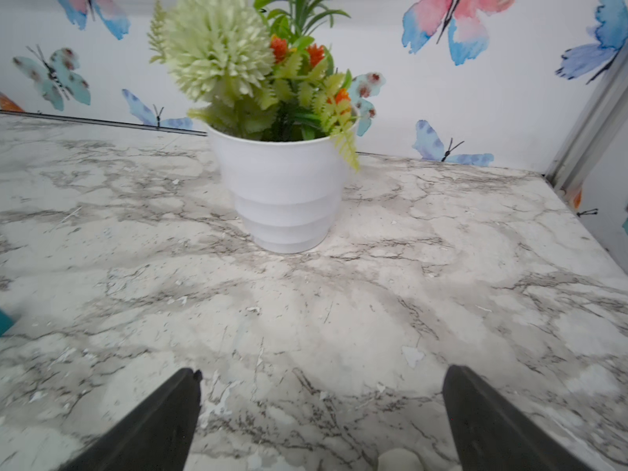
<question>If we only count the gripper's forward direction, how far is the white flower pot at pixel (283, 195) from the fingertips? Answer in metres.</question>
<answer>Roughly 0.130 m</answer>
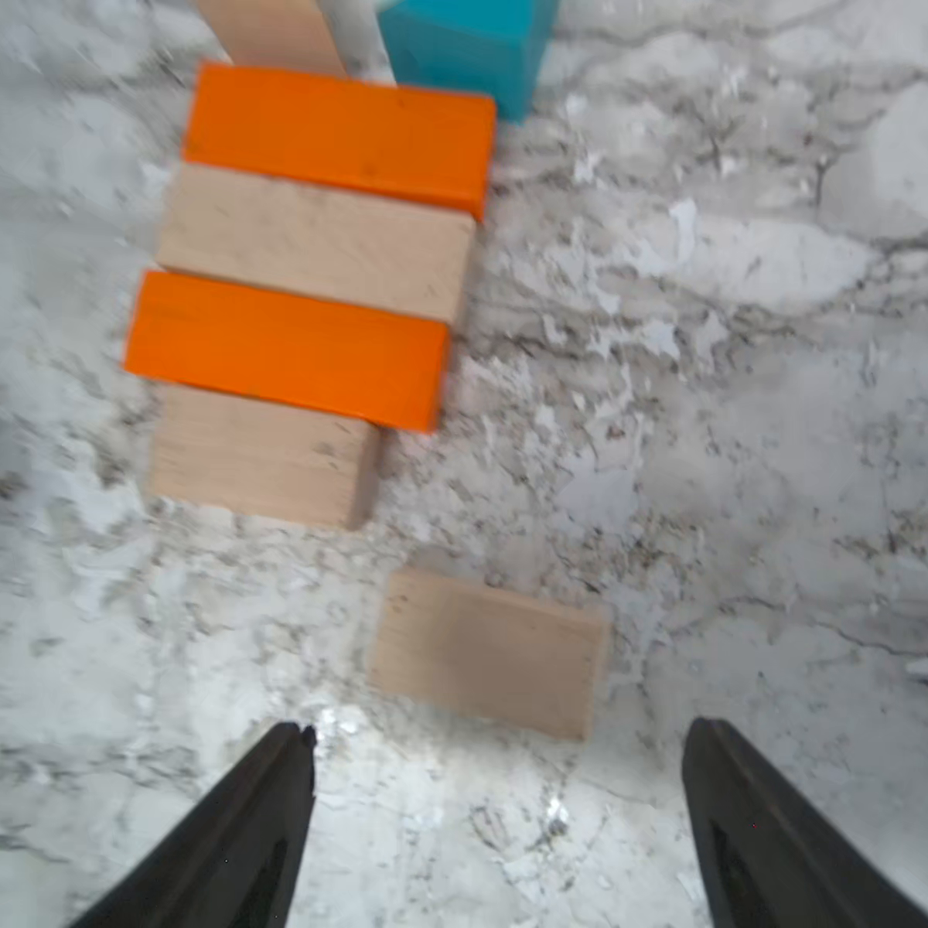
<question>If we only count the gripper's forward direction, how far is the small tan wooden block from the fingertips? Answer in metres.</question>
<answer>Roughly 0.037 m</answer>
